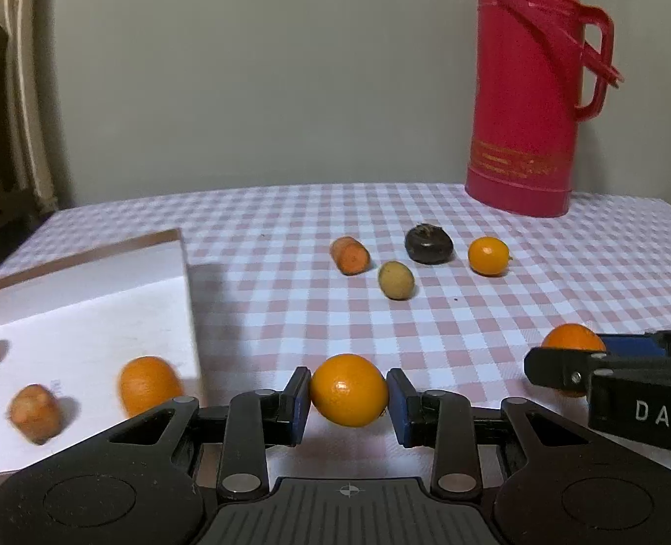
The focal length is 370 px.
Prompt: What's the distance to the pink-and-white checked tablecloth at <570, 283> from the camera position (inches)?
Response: roughly 11.0 inches

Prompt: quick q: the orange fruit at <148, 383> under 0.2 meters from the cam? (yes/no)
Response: yes

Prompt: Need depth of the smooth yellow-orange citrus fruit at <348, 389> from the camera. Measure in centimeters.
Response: roughly 13.4 centimeters

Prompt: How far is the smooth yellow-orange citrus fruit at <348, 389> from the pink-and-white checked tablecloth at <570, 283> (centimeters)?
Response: roughly 25.3 centimeters

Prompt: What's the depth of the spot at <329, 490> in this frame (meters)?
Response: roughly 0.059 meters

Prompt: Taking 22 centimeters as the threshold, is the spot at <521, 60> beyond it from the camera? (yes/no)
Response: yes

